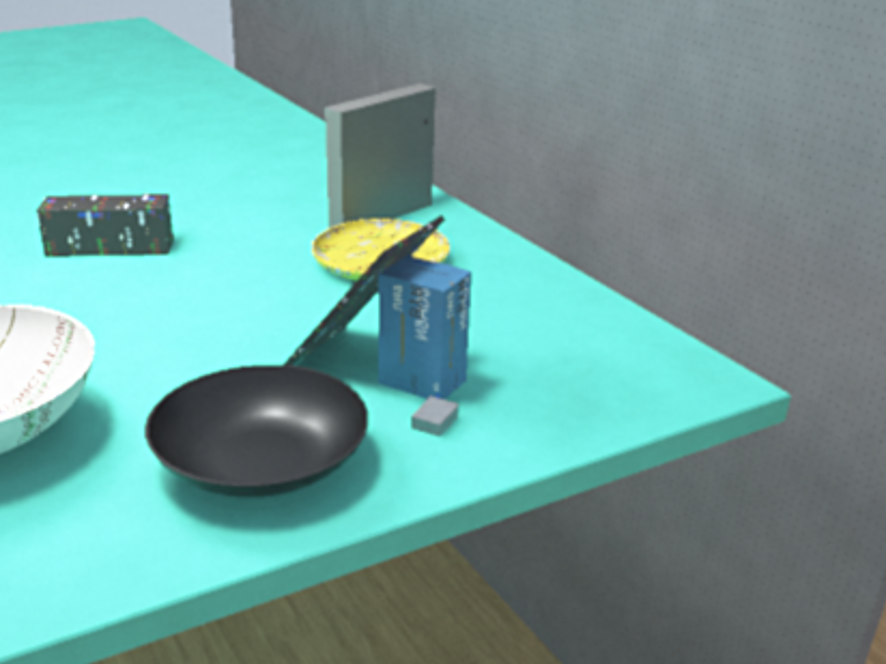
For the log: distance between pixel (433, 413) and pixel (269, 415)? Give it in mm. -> Approx. 137 mm
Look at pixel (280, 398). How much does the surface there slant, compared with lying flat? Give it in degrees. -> Approx. 40 deg
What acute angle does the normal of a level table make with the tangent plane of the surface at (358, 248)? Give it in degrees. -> Approx. 89 deg
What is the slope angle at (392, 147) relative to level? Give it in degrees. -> Approx. 90 deg
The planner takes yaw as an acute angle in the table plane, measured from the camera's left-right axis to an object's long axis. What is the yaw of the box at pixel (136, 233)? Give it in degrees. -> Approx. 5 deg
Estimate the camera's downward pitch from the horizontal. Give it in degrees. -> Approx. 28 deg
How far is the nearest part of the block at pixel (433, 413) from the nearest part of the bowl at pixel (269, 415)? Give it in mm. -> Approx. 49 mm
